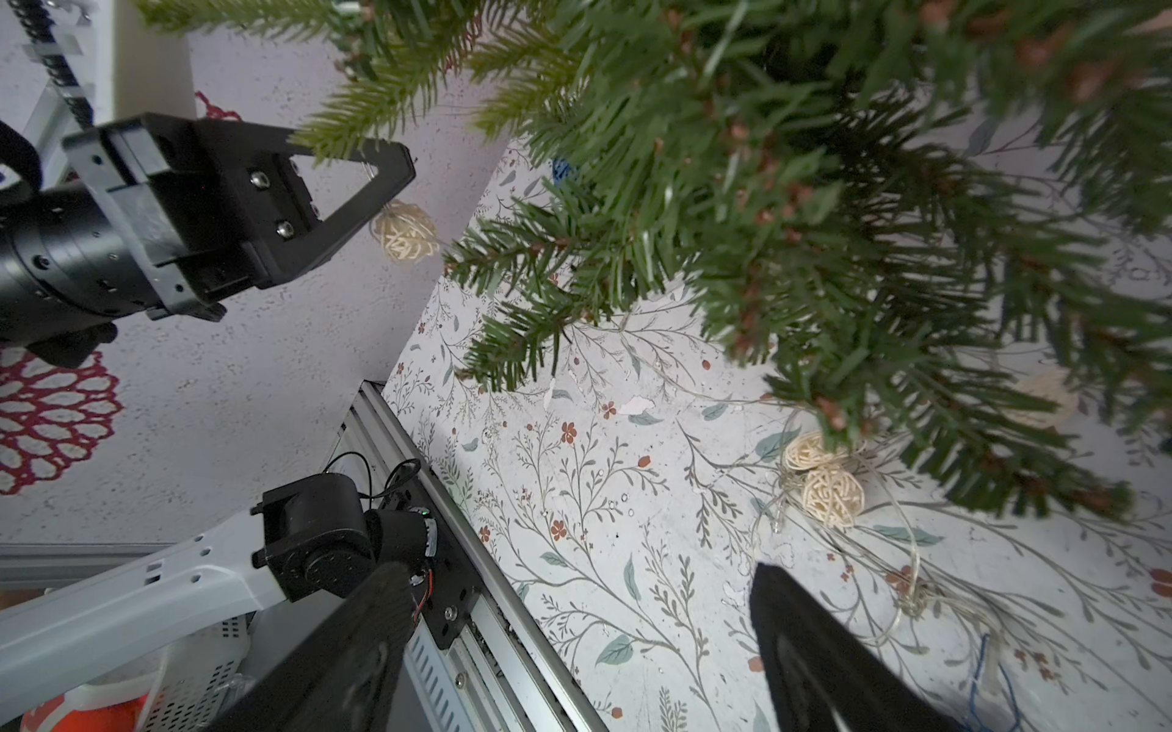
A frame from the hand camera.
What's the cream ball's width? Around 2.8 centimeters.
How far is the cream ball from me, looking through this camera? Around 20.8 centimeters.
